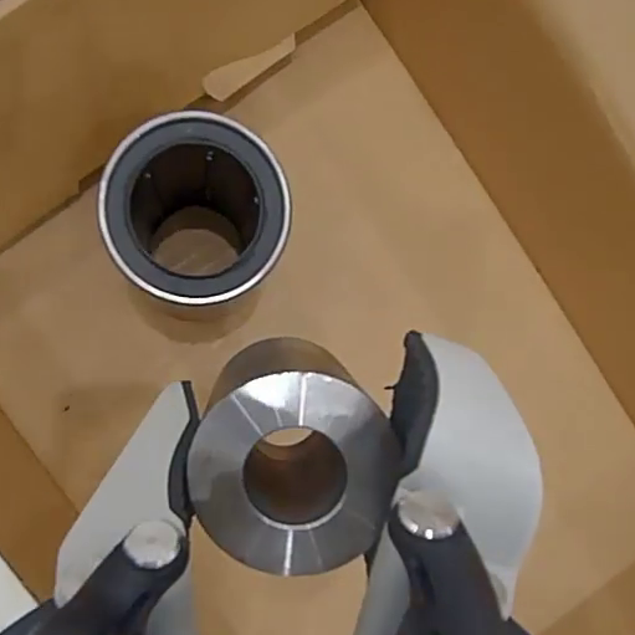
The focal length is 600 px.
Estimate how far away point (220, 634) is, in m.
0.228
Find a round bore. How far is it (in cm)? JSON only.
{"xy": [191, 189], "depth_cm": 19.1}
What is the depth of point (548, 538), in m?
0.237
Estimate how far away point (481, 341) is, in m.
0.230
